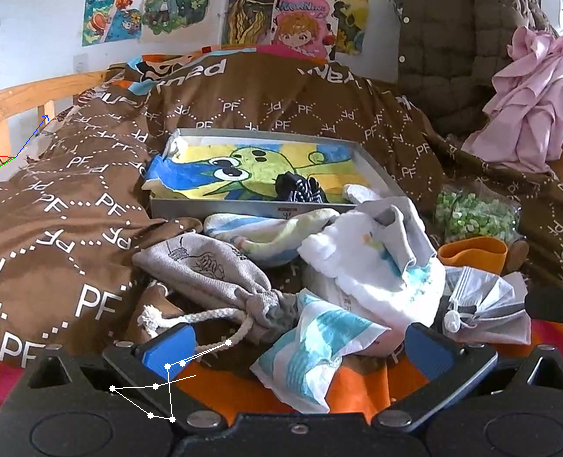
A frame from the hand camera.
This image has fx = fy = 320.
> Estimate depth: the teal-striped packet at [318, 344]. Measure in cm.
About 18.9 centimetres.
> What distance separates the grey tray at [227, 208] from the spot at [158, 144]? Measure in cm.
About 26.1 centimetres.
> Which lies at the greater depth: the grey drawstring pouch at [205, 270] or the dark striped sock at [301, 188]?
The dark striped sock.
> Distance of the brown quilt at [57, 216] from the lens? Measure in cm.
About 24.9 centimetres.
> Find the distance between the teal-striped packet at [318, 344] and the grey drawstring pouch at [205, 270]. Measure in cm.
About 12.1 centimetres.
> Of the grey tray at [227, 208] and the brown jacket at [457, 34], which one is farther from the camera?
The brown jacket.
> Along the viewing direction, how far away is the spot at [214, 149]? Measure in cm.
About 58.4 centimetres.
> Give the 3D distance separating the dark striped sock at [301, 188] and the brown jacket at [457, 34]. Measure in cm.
About 76.9 centimetres.
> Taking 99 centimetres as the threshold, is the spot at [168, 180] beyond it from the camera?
No.
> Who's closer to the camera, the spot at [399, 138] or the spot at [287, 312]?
The spot at [287, 312].
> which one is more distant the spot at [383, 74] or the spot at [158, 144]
The spot at [383, 74].
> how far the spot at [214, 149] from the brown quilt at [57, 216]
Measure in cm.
About 37.0 centimetres.
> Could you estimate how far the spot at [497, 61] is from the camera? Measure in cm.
About 62.7 centimetres.
